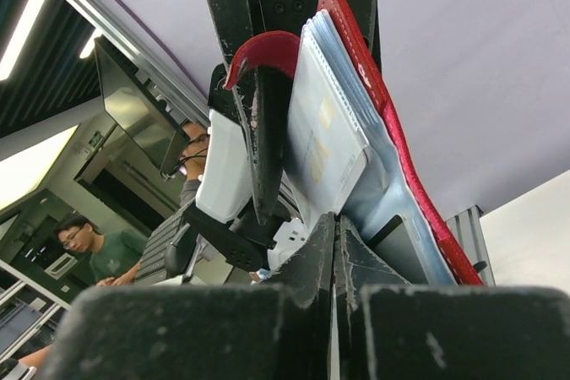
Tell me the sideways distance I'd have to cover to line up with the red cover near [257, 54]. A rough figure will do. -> Roughly 4 cm left for the red cover near [257, 54].
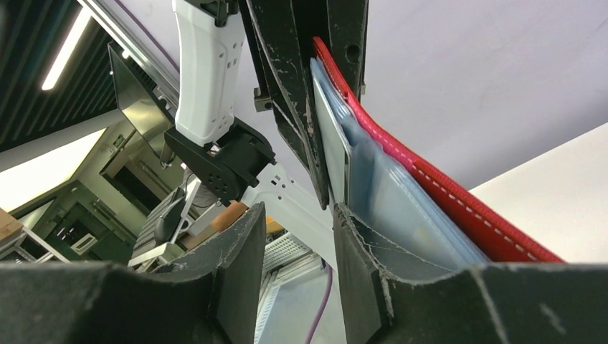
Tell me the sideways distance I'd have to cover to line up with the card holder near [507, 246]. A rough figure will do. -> Roughly 6 cm right for the card holder near [507, 246].
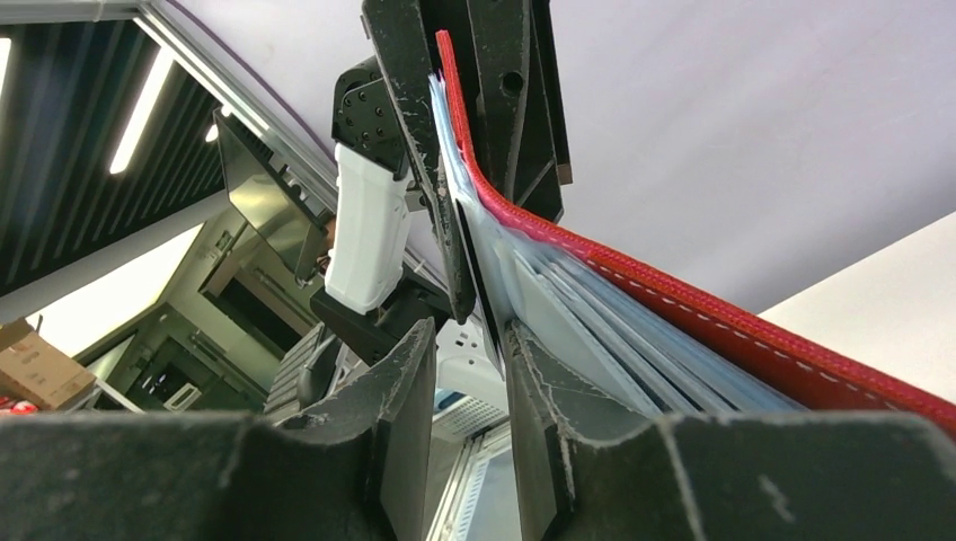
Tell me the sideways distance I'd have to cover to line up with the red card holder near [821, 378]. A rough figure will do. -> Roughly 7 cm right for the red card holder near [821, 378].
